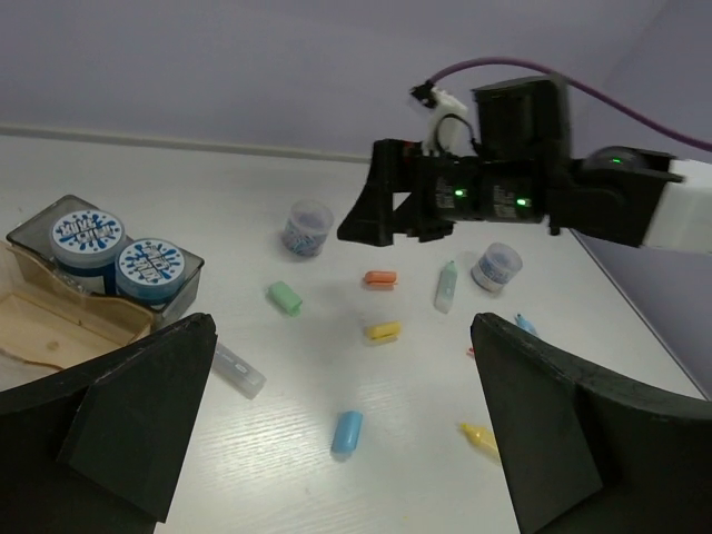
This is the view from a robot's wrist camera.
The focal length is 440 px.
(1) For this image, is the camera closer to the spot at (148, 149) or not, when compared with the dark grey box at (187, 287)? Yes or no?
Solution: no
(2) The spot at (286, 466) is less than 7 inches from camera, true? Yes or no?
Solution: no
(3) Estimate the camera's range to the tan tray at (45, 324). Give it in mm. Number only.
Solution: 417
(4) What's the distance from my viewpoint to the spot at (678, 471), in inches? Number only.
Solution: 2.2
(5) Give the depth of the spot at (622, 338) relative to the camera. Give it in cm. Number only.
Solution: 71.8
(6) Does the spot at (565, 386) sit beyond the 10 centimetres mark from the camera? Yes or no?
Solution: no
